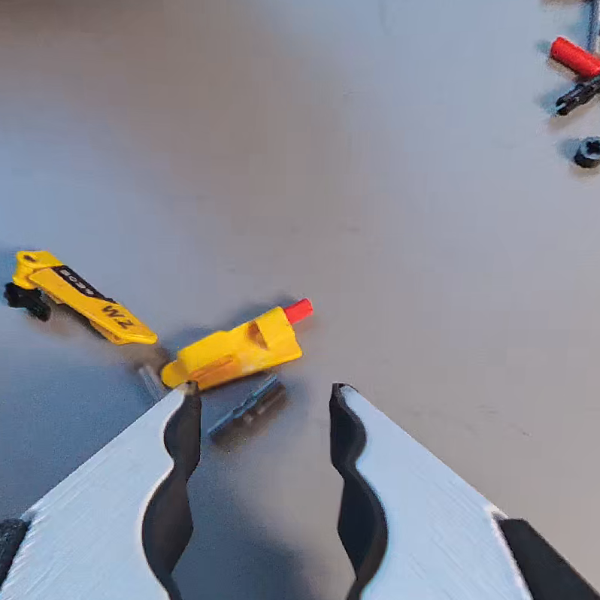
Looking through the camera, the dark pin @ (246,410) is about 6.4 in away.
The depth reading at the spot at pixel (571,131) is 7.7 in.
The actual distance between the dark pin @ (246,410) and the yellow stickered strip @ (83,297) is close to 2.2 in.
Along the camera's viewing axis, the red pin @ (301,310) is 6.8 in out.
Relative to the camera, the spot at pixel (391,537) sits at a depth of 3.4 in.
